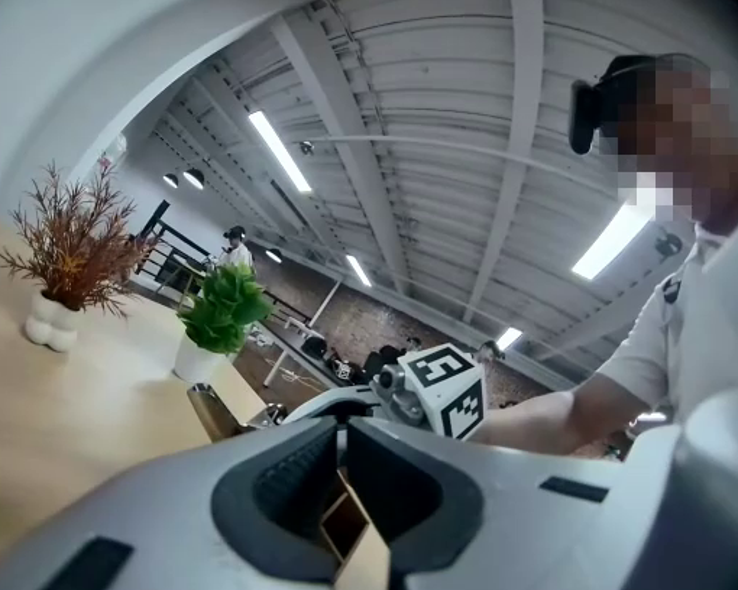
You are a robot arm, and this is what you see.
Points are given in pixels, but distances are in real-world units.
measured distance pixel (x=356, y=285) to pixel (x=243, y=418):
4.73 meters
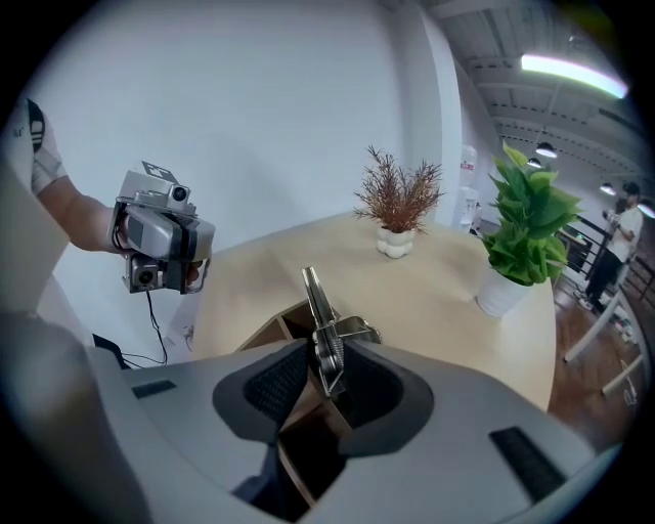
measured distance pixel (x=436, y=253) to pixel (x=259, y=297):
0.52 meters
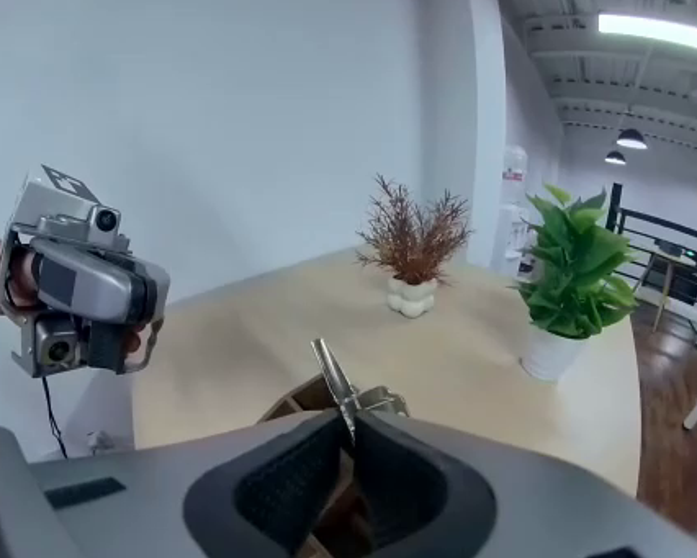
measured distance pixel (x=229, y=377) to pixel (x=416, y=141):
1.32 meters
